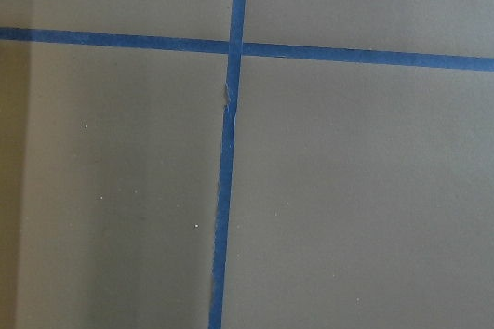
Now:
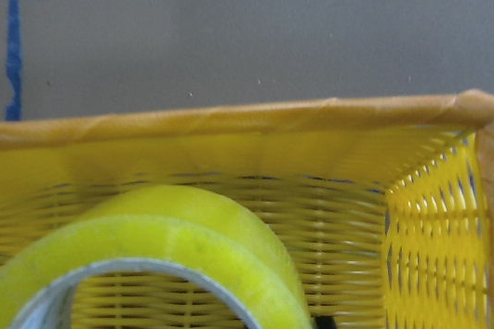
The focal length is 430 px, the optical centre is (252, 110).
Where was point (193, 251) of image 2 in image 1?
out of view
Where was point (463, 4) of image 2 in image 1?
out of view
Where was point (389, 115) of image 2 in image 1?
out of view
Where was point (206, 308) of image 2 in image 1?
out of view
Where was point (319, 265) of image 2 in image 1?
out of view
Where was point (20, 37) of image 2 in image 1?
out of view
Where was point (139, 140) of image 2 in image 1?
out of view
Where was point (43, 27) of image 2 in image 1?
out of view
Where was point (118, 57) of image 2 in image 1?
out of view
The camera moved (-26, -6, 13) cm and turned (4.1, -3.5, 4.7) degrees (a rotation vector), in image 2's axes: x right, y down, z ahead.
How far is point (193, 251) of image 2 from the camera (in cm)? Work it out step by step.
In image 1: out of view, so can't triangulate
Depth ≈ 11.4 cm
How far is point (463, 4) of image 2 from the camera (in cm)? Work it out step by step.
In image 1: out of view, so can't triangulate
Depth ≈ 23.0 cm
